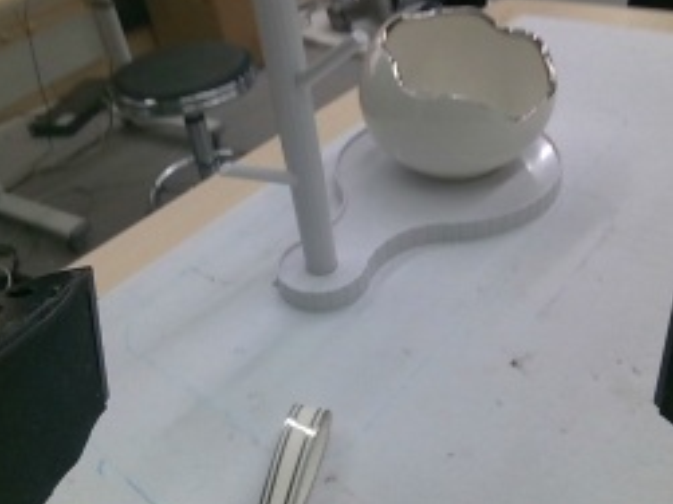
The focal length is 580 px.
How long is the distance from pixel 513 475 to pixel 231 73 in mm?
1048

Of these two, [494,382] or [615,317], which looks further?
[615,317]

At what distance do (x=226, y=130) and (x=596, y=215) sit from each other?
1.701m

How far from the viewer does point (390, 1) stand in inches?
90.57

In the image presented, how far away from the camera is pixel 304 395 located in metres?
0.306

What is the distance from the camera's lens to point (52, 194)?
1.757m

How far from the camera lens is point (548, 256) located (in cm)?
37.1

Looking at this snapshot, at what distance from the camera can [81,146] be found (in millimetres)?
2007

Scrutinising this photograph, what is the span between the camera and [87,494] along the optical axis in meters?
0.273

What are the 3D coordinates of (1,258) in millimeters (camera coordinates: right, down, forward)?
(-908, 18, 1547)

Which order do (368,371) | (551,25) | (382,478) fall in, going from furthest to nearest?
(551,25) > (368,371) > (382,478)

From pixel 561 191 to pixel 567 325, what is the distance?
0.133 m

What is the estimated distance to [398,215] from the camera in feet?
1.306

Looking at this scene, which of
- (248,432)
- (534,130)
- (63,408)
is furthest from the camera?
(534,130)

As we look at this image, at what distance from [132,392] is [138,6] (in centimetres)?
205.7

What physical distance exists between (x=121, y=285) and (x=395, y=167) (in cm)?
21.7

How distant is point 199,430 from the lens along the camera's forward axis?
0.295m

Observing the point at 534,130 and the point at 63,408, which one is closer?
the point at 63,408

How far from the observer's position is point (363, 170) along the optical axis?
0.451m

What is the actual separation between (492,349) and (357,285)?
0.088 meters

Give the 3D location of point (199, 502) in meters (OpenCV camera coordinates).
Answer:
(-0.063, 0.116, 0.264)

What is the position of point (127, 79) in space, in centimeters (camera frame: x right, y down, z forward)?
(-43.5, -35.9, 120.1)

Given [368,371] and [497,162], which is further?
[497,162]
